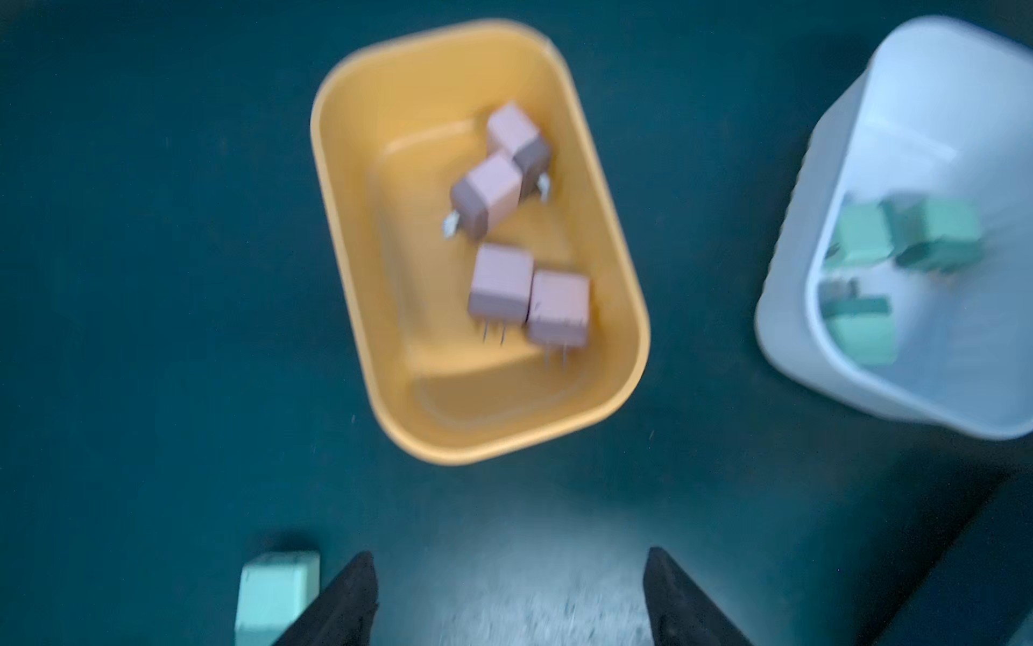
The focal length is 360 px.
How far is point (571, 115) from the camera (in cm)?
22.7
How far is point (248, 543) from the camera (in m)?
0.248
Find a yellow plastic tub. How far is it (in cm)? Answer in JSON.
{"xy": [468, 400], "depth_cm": 26.1}
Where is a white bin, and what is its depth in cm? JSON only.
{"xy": [927, 126], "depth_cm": 28.6}
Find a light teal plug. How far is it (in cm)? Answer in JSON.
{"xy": [862, 243], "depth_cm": 26.0}
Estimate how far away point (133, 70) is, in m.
0.292
